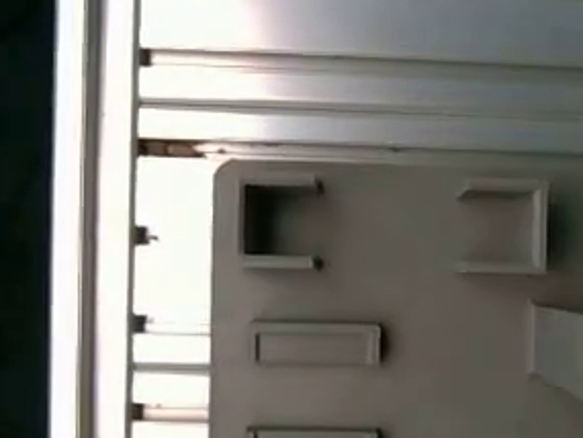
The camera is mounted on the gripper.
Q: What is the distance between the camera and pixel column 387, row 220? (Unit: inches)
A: roughly 14.1 in
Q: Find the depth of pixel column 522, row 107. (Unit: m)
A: roughly 0.363 m
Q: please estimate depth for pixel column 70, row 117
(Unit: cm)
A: roughly 38.0 cm
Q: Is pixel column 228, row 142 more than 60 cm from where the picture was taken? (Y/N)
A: N
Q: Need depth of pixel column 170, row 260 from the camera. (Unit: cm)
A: roughly 37.4 cm
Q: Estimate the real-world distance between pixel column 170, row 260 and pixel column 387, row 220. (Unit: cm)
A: roughly 9.9 cm
